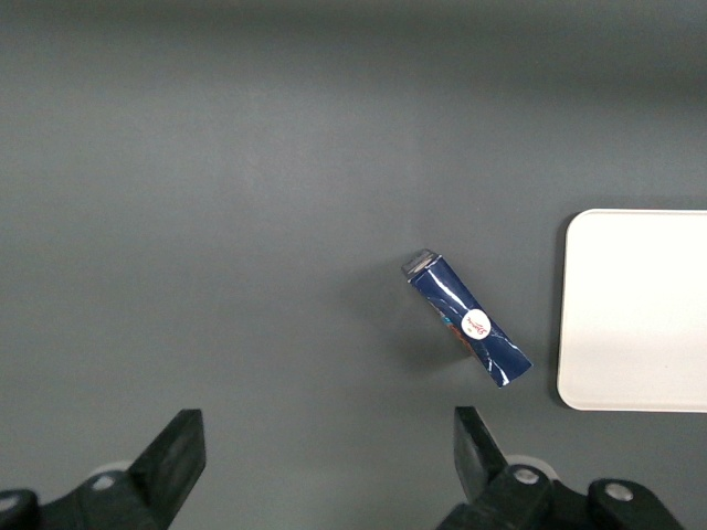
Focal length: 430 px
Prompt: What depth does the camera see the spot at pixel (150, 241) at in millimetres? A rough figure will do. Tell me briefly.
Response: I'd estimate 555 mm.

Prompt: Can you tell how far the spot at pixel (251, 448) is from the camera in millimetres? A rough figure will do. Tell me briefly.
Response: I'd estimate 596 mm.

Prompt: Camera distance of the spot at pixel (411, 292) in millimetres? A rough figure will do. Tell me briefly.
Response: It's roughly 567 mm from the lens.

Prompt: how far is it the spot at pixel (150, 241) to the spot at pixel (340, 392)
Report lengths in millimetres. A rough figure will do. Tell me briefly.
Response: That's roughly 322 mm.

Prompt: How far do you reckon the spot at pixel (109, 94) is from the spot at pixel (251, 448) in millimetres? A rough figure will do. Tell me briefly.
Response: Straight line: 500 mm.

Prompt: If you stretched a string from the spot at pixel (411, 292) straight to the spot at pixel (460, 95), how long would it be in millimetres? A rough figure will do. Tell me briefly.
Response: About 256 mm.

